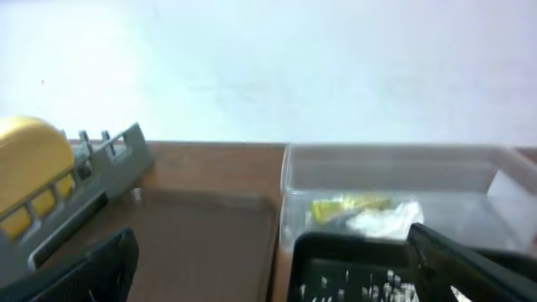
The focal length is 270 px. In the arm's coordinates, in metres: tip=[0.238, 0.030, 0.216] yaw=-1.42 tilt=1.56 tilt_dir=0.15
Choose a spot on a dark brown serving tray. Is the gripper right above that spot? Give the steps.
Dark brown serving tray: pixel (205, 233)
Spot straight below the gripper: below the image
Error right in the image ≈ -0.108 m
Error up in the image ≈ 0.244 m
Image right, in the arm's axes = (cos(yaw), sin(yaw)) = (cos(-1.42), sin(-1.42)) = (0.150, -0.989)
Image up, in the arm's axes = (-sin(yaw), cos(yaw)) = (0.989, 0.150)
Move = error right × image right + error up × image up = -0.108 × (0.150, -0.989) + 0.244 × (0.989, 0.150) = (0.225, 0.143) m
New position = tip + move = (0.238, 0.030) + (0.225, 0.143) = (0.463, 0.173) m
Distance to move = √(0.225² + 0.143²) = 0.267 m
Lined up (within 0.02 m)? 0.267 ≥ 0.02, so no
